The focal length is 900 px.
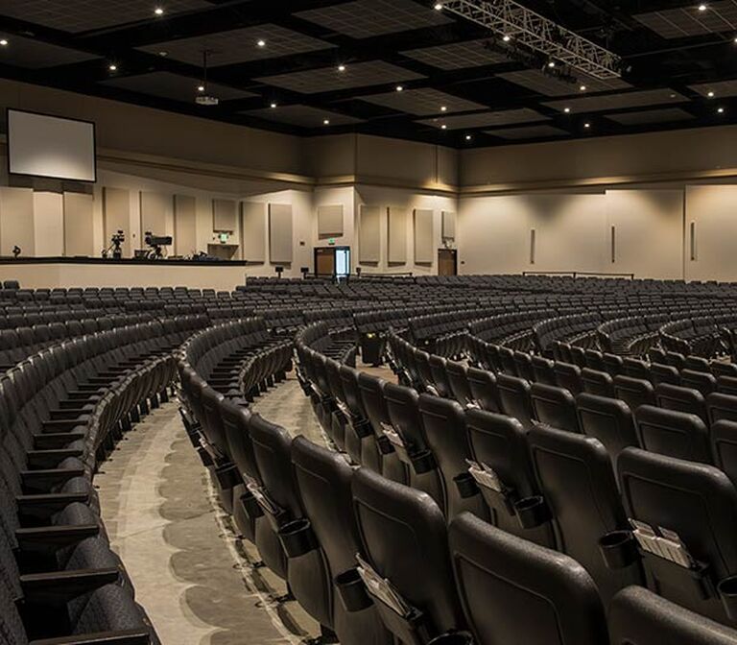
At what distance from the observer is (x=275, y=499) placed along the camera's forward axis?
269 centimetres

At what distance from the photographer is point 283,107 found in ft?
83.1

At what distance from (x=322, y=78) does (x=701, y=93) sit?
32.2 ft

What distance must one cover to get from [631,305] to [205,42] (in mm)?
9825

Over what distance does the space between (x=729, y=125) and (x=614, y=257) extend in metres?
5.18

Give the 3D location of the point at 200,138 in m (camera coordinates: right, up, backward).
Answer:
(-4.70, 5.13, -25.23)

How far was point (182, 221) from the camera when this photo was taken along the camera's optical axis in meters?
24.9

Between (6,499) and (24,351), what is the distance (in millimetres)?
4255

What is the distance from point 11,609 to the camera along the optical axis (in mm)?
1715

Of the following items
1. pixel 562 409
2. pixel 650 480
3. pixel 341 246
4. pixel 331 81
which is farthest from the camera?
pixel 341 246

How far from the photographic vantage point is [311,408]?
779 cm

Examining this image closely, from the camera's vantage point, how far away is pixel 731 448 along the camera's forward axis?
2.76 m

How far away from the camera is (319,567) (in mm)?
2430

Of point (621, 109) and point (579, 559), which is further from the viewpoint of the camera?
point (621, 109)

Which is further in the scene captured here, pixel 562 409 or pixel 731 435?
pixel 562 409

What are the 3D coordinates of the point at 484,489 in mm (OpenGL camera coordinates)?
(364, -527, -2848)

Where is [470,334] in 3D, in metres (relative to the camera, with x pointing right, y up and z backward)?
(1.08, -0.13, -9.57)

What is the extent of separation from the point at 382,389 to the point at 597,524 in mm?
1719

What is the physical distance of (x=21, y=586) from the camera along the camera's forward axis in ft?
6.76

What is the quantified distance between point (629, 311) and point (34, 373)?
10.8 meters

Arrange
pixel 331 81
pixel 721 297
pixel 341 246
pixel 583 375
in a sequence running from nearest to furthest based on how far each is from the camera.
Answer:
pixel 583 375 → pixel 721 297 → pixel 331 81 → pixel 341 246

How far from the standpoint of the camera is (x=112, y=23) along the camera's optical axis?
1686cm

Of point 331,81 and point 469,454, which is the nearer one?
point 469,454
